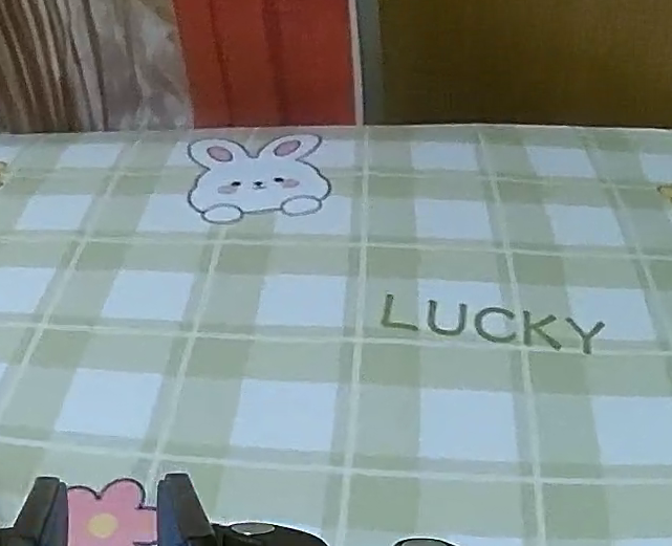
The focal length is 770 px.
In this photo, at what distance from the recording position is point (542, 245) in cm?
36.2

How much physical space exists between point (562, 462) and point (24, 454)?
195 millimetres

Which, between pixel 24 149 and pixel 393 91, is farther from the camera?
pixel 393 91

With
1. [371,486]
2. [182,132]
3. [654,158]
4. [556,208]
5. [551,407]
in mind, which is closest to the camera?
[371,486]

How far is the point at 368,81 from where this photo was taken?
0.478 m

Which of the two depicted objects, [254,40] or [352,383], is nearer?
[352,383]

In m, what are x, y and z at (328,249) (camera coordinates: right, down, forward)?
(-0.003, -0.010, 0.359)

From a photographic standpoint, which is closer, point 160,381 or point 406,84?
point 160,381

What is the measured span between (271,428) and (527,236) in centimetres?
16.3

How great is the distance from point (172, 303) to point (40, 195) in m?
0.127

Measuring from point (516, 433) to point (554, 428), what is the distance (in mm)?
15

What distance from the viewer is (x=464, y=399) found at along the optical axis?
28.9cm

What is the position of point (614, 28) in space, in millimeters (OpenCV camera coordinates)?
(180, -147, 449)

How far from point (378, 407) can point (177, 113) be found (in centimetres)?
28.9

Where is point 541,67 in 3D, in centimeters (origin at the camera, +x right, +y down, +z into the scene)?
(13.4, -12.6, 47.0)

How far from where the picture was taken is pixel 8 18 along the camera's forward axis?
46.0 centimetres

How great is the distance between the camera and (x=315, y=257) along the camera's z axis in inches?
14.02

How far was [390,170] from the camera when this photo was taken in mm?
416

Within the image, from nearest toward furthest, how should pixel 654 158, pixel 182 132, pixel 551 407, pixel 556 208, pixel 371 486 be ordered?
pixel 371 486, pixel 551 407, pixel 556 208, pixel 654 158, pixel 182 132

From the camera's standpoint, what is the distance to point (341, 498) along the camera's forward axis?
255mm

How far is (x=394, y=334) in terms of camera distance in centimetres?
31.6

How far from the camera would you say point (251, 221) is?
37.7cm

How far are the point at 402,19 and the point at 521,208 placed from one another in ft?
0.468
